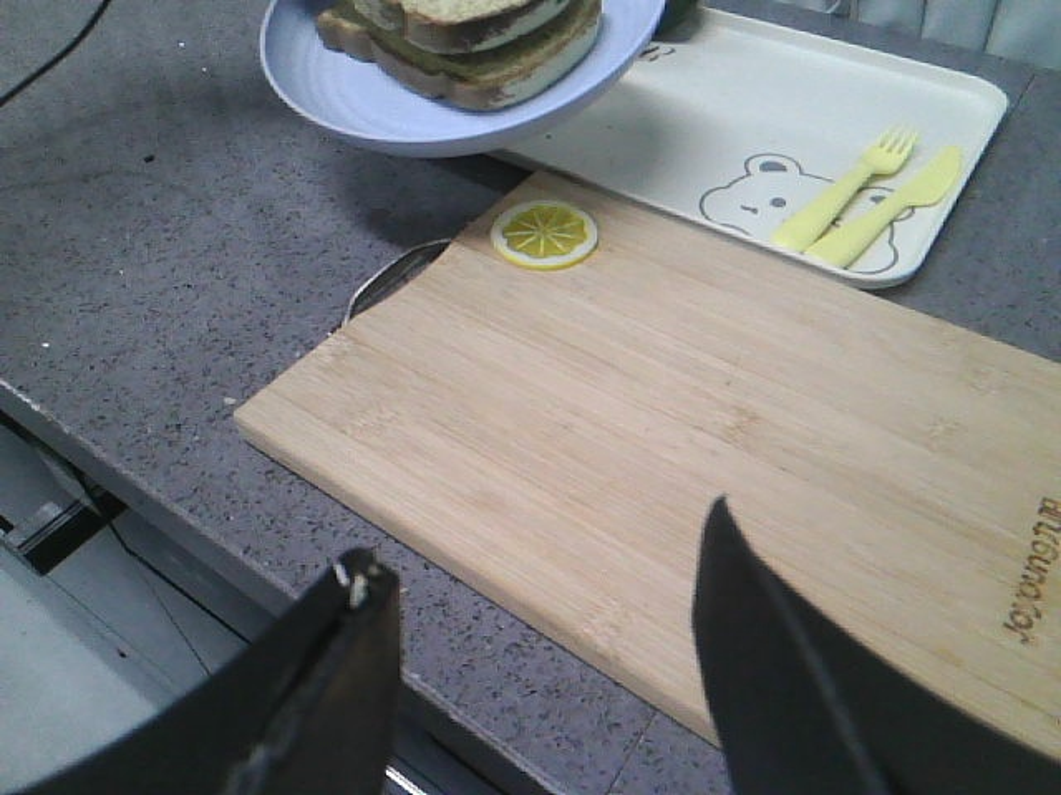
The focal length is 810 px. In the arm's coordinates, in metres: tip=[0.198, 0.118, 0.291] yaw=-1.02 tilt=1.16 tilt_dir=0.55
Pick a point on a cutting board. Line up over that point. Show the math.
Cutting board: pixel (697, 414)
Spot straight below the gripper: below the picture
Error right in the picture ≈ 0.068 m
Error up in the picture ≈ 0.183 m
Picture right, in the arm's axes = (cos(yaw), sin(yaw)) = (cos(-1.02), sin(-1.02)) = (0.523, -0.852)
Picture up, in the arm's axes = (-sin(yaw), cos(yaw)) = (0.852, 0.523)
Move = error right * picture right + error up * picture up = 0.068 * (0.523, -0.852) + 0.183 * (0.852, 0.523) = (0.191, 0.038) m
Goal = tip + move = (0.198, 0.118) + (0.191, 0.038) = (0.389, 0.156) m
Distance to move = sqrt(0.191^2 + 0.038^2) = 0.195 m
Lined up before moving (within 0.02 m)? 0.195 >= 0.02, so no
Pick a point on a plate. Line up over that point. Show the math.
Plate: pixel (332, 83)
Spot straight below the gripper: below the picture
Error right in the picture ≈ -0.113 m
Error up in the picture ≈ 0.390 m
Picture right, in the arm's axes = (cos(yaw), sin(yaw)) = (cos(-1.02), sin(-1.02)) = (0.523, -0.852)
Picture up, in the arm's axes = (-sin(yaw), cos(yaw)) = (0.852, 0.523)
Move = error right * picture right + error up * picture up = -0.113 * (0.523, -0.852) + 0.390 * (0.852, 0.523) = (0.273, 0.300) m
Goal = tip + move = (0.198, 0.118) + (0.273, 0.300) = (0.471, 0.418) m
Distance to move = sqrt(0.273^2 + 0.300^2) = 0.406 m
Lined up before moving (within 0.02 m)? 0.406 >= 0.02, so no
